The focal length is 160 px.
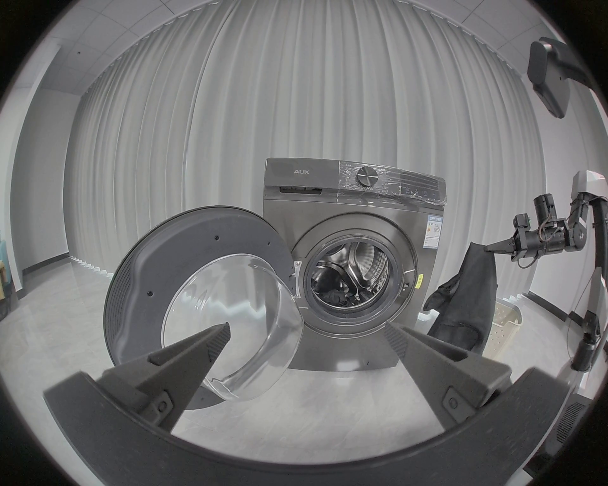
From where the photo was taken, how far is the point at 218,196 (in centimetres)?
86.2

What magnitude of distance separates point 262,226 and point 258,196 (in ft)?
1.959

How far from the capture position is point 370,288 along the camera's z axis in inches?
32.94

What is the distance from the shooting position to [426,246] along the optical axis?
472 millimetres

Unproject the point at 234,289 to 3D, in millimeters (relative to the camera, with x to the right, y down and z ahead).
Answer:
(-127, 84, 282)

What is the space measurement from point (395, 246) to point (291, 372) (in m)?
0.679

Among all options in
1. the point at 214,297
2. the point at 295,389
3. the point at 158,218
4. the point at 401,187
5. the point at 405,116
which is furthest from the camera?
the point at 158,218

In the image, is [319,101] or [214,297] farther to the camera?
[319,101]

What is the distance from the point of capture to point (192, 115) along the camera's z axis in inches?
29.40

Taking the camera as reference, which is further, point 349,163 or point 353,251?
point 353,251

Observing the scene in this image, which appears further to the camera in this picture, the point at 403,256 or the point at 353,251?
the point at 353,251

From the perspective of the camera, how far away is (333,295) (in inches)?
28.07

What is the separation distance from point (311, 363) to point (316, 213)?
2.026 feet

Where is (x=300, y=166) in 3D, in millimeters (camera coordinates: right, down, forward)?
(-10, -217, 443)

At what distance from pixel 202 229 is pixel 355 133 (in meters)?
0.970

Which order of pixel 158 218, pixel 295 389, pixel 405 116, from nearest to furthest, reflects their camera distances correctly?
pixel 295 389 → pixel 405 116 → pixel 158 218

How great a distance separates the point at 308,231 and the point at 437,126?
1093mm

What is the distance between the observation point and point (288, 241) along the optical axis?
49.8 cm

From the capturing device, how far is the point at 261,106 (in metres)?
0.745

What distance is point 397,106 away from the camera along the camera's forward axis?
2.254ft

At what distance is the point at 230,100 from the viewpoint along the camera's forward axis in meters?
0.726

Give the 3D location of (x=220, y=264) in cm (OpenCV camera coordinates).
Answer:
(-14.1, 3.7, 26.0)

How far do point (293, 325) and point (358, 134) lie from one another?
989mm
